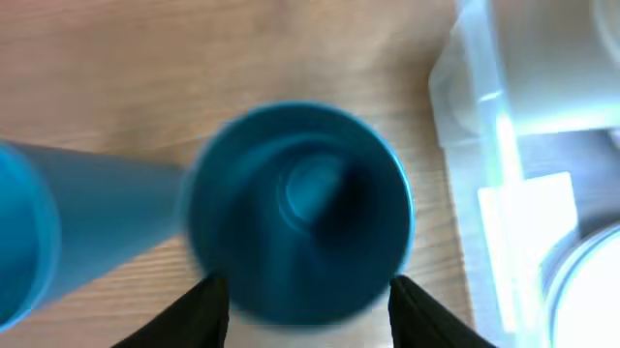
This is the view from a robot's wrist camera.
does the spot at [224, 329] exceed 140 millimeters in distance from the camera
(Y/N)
N.
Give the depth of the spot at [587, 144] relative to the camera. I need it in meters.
0.258 meters.
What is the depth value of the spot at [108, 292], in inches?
12.3 inches.
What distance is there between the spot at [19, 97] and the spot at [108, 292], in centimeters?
21.9 centimeters.
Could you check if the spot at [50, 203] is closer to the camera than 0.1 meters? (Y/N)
N.
